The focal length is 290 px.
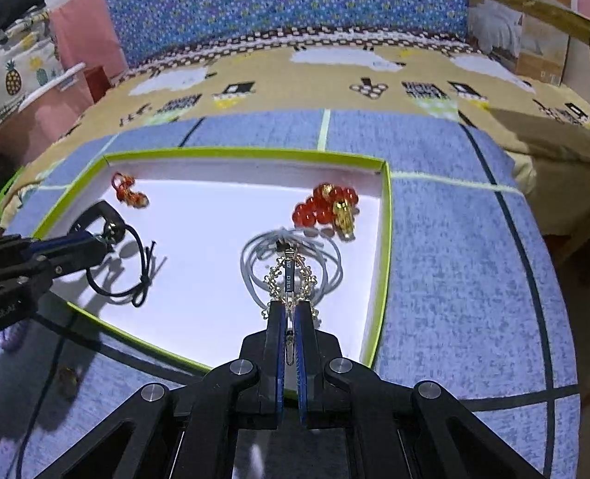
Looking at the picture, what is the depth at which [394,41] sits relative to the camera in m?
0.85

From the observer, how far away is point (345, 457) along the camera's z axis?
0.10m

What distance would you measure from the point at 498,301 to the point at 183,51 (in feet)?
4.64

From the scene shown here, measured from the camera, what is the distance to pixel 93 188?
240 millimetres

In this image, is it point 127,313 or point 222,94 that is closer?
point 127,313

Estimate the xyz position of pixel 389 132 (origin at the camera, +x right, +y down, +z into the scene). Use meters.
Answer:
(0.094, -0.106, 0.258)

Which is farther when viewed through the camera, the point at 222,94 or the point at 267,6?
the point at 267,6

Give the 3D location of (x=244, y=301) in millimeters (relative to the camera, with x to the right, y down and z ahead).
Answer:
(-29, 35, 157)

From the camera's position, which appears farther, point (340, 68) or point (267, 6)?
point (267, 6)

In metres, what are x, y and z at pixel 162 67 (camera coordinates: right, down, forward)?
(-0.528, -0.694, 0.905)

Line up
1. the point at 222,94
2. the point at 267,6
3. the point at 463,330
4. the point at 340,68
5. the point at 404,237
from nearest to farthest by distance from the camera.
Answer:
the point at 463,330, the point at 404,237, the point at 222,94, the point at 340,68, the point at 267,6

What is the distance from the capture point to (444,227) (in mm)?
176

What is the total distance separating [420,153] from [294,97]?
365mm

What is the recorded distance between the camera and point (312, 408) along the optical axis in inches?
2.45

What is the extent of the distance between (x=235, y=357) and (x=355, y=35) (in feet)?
3.94

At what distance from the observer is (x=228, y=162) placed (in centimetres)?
21.7

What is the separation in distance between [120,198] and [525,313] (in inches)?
13.13

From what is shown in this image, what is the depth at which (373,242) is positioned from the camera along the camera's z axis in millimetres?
176

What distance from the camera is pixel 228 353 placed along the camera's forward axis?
0.450 feet

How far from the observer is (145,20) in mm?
916

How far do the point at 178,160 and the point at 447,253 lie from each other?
0.730ft

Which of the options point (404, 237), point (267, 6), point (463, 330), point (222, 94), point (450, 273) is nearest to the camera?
point (463, 330)

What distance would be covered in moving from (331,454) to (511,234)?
0.18 m
